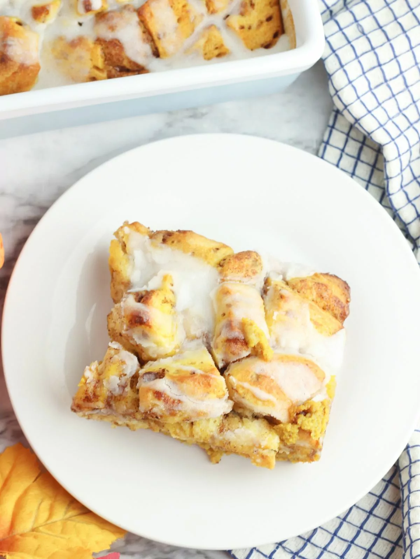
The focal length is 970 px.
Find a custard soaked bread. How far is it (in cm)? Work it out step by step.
Pixel: (217, 348)
Edges: (112, 310), (334, 390)
Size in the image = √((334 − 112)² + (390 − 310)²) = 236 px
True size ≈ 11.5 cm
Distance = focal length × true size ÷ size in the image = 970 × 11.5 ÷ 236 = 47.3 cm
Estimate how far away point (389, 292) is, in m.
0.551
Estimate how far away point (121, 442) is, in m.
0.524
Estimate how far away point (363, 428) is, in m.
0.532
